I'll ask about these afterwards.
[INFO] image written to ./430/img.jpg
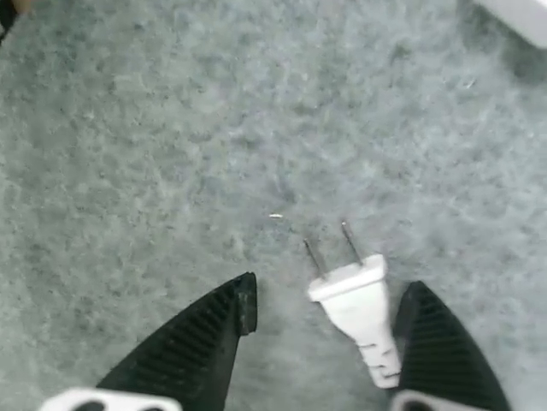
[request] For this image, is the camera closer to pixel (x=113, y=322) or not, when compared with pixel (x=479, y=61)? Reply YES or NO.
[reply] NO.
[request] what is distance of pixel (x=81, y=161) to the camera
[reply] 145mm.
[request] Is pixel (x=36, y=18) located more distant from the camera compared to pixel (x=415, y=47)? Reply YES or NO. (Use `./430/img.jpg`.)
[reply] YES.
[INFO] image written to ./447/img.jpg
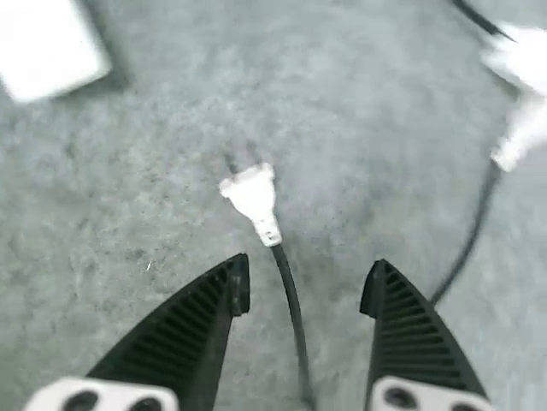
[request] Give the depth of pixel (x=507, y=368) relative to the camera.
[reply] 277mm.
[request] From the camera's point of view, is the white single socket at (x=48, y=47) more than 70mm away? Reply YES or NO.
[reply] YES.
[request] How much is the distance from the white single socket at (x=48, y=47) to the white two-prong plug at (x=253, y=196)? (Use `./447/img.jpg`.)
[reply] 97mm.
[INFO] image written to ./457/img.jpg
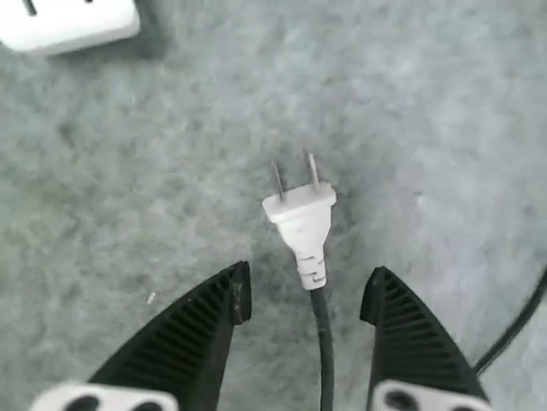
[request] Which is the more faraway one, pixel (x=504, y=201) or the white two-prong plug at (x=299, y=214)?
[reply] Pixel (x=504, y=201).
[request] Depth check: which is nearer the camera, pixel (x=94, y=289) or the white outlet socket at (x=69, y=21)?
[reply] The white outlet socket at (x=69, y=21).
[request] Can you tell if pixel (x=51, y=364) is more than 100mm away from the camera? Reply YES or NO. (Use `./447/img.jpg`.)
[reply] YES.
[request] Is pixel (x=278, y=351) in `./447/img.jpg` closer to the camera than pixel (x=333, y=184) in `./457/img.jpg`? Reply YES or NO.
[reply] NO.
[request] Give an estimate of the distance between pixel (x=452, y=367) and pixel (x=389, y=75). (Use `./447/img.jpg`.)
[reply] 136mm.
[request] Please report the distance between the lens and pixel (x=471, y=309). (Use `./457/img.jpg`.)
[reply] 189mm.
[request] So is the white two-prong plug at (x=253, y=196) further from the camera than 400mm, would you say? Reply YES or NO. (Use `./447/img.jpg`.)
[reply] NO.
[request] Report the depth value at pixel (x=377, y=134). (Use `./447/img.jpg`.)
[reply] 188mm.
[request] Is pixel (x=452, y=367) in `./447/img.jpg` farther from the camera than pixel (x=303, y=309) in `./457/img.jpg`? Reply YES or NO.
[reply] NO.
